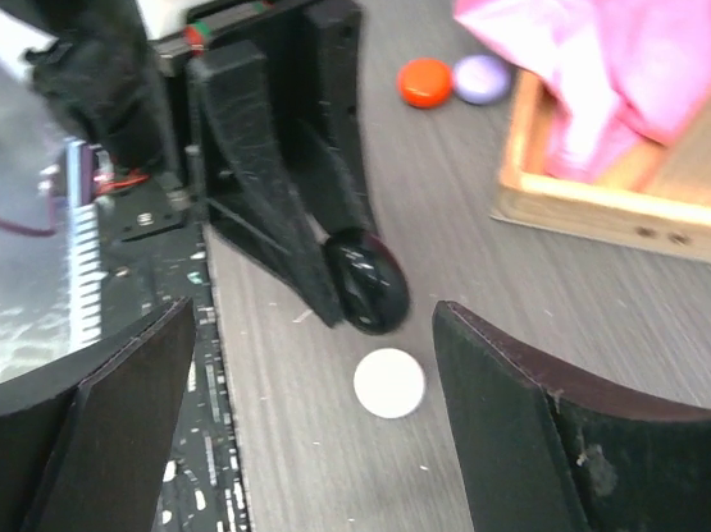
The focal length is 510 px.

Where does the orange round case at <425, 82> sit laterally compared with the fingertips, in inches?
3.9 right
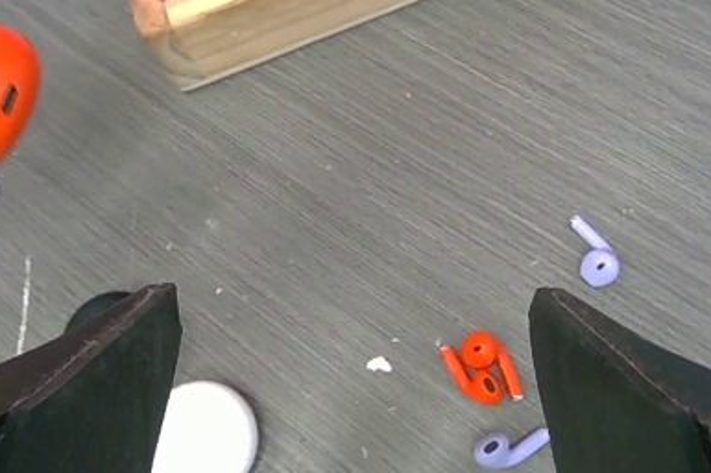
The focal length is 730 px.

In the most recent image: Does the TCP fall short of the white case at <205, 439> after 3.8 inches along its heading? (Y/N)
N
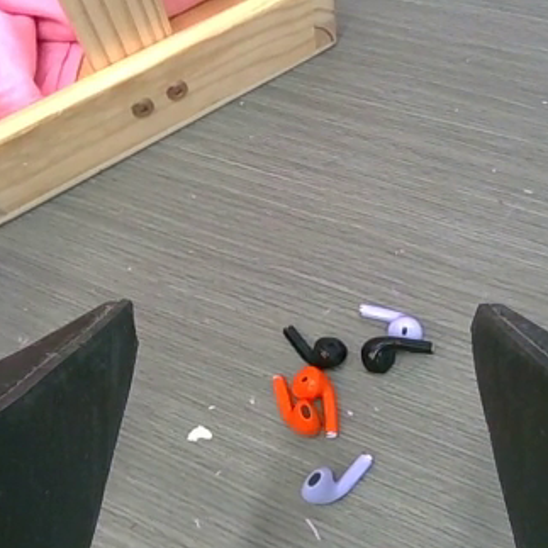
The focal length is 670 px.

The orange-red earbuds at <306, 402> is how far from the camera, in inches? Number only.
11.3
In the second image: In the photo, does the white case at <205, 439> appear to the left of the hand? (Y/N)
Y
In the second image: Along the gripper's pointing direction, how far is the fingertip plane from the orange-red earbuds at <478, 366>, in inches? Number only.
2.5
